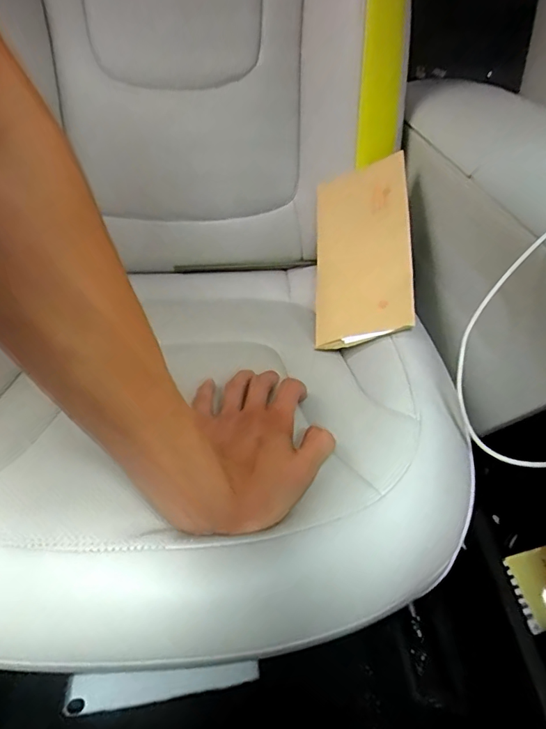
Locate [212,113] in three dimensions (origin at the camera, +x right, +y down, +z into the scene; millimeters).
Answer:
(-78, -323, 622)

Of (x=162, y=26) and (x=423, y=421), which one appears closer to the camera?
(x=423, y=421)

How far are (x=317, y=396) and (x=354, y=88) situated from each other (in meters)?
0.394

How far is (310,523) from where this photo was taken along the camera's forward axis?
0.314 metres

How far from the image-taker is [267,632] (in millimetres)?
299

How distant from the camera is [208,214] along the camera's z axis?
0.607 meters

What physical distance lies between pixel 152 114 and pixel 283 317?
296mm

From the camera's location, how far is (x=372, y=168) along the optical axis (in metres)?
0.568

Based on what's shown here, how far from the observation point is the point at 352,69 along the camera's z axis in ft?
1.886

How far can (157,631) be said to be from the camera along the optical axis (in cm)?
29.3

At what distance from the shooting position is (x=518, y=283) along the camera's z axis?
0.372 m

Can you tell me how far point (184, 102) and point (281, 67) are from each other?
0.427ft

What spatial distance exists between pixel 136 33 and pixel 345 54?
0.831ft

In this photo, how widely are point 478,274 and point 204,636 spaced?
0.349m

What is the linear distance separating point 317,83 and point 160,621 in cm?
61.0

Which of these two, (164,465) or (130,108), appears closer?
(164,465)

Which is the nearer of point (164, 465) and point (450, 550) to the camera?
point (164, 465)

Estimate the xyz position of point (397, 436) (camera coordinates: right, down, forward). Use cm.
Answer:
(9.5, 5.5, 36.9)

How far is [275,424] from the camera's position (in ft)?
1.193

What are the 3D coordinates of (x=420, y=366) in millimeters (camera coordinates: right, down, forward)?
(131, 2, 430)

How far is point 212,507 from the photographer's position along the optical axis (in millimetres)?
298

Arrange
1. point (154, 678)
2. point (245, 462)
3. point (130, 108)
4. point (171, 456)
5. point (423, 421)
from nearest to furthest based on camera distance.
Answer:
1. point (171, 456)
2. point (245, 462)
3. point (423, 421)
4. point (154, 678)
5. point (130, 108)

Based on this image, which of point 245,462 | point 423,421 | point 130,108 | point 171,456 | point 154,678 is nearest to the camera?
point 171,456
